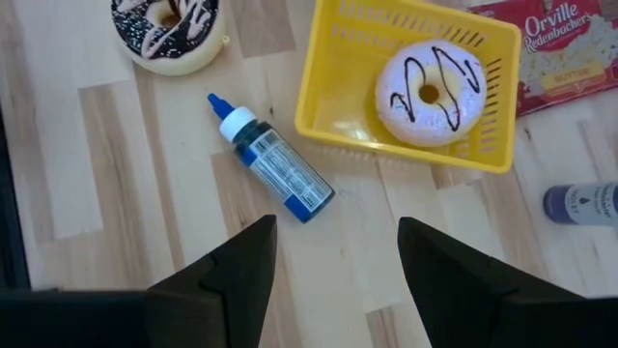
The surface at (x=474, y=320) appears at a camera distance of 7 cm.
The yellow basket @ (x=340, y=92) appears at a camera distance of 27 cm.
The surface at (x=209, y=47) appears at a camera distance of 24 cm.
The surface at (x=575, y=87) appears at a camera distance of 28 cm.
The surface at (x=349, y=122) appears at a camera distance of 27 cm.
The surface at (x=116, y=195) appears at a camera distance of 24 cm.
